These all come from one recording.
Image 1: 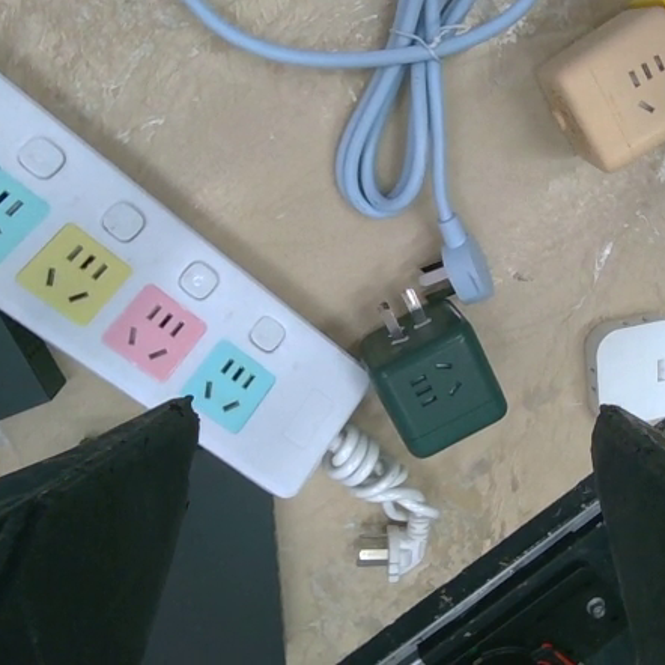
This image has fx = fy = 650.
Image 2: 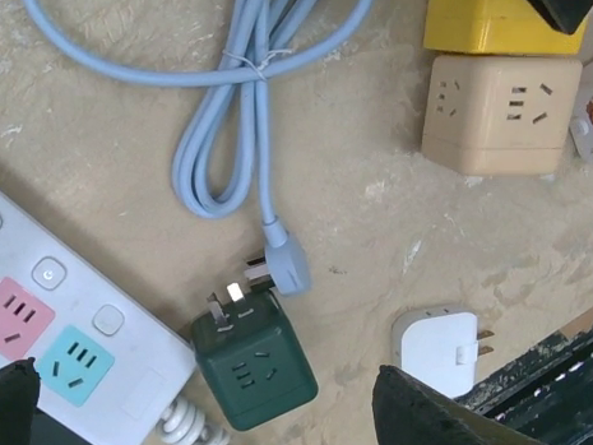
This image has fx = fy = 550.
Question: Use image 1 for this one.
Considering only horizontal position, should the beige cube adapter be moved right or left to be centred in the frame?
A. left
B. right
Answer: A. left

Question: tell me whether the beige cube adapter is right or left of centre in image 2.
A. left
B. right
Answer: B. right

